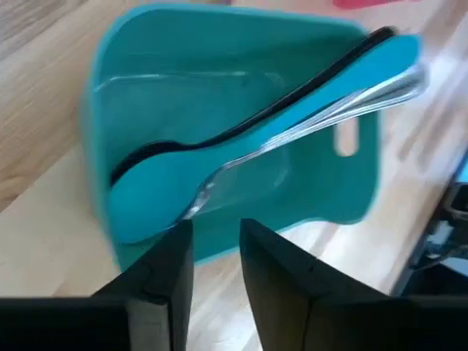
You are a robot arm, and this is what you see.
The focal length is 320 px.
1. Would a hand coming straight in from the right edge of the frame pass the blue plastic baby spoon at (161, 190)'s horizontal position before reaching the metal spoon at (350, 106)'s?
no
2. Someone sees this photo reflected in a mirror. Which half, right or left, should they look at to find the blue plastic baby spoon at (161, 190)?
right
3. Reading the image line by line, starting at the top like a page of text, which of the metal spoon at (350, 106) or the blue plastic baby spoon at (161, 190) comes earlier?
the metal spoon
